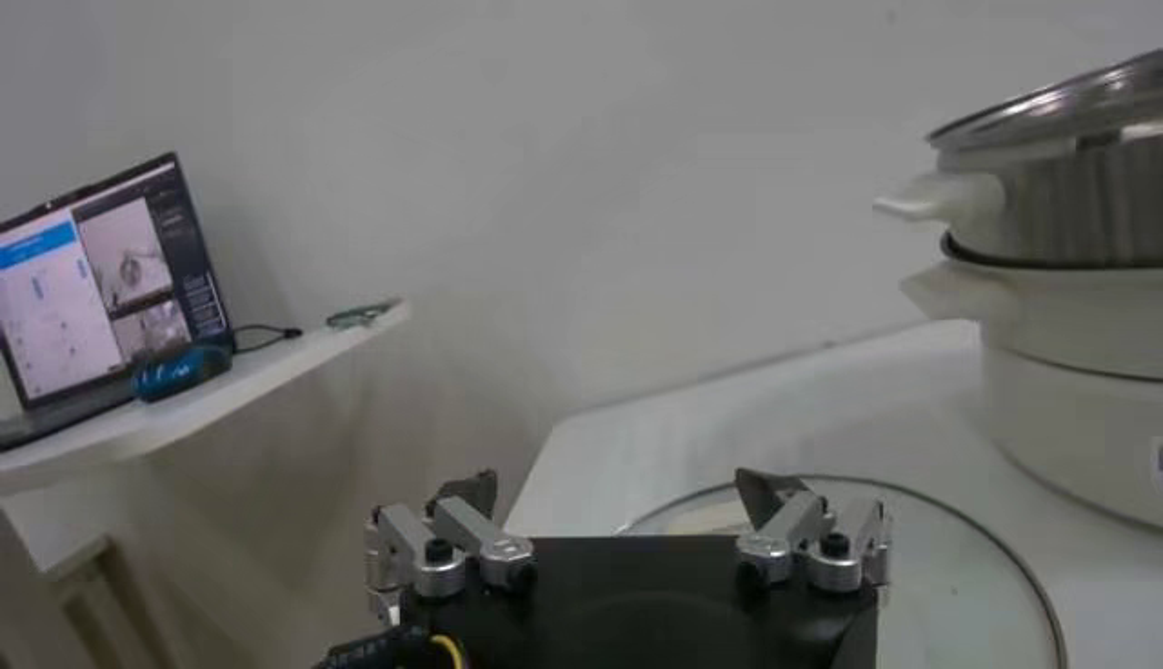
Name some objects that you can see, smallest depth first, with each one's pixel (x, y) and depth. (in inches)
- white electric steamer pot: [1049, 200]; 11.3 in
- round glass lid: [958, 597]; 12.0 in
- blue computer mouse: [166, 375]; 19.6 in
- laptop: [104, 279]; 30.3 in

